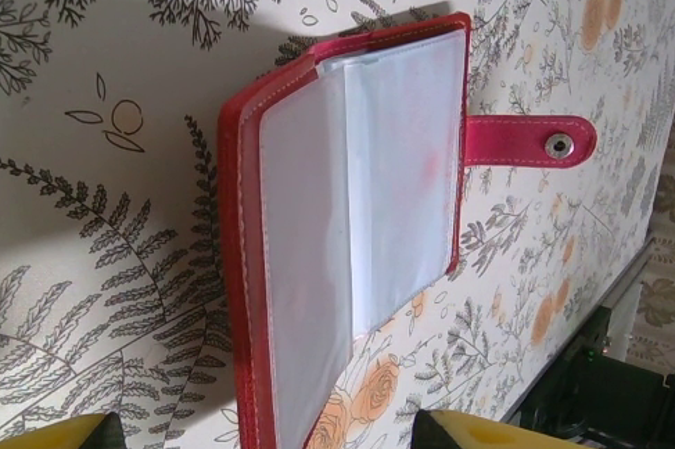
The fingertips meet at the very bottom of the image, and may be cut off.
Question: Is the wallet at (344, 150) less than 3.7 centimeters from the gripper's fingertips? (yes/no)
Answer: No.

